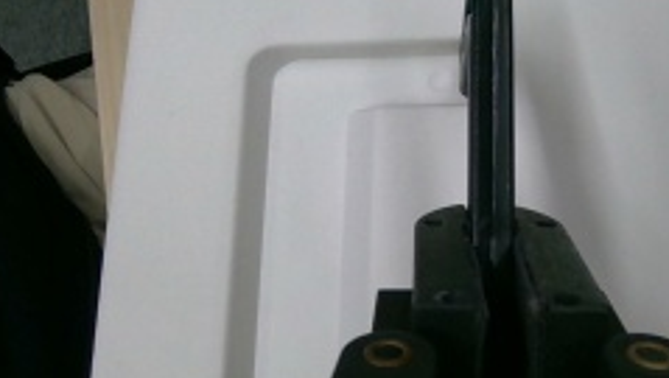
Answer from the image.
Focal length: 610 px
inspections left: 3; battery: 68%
9.4 cm: is the spot at pixel (186,51) farther than that from the camera? yes
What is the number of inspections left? 3 inspections
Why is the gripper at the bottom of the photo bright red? The gripper is actually black, not bright red.
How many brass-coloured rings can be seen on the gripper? two
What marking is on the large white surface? recessed lines with a rounded corner
Is the spot at pixel (491,85) at a shallower depth than the spot at pixel (298,105)? yes
How far into the scene is the spot at pixel (552,43), counting from the camera? Use centimetres. No need to be exact. Just the number. 15
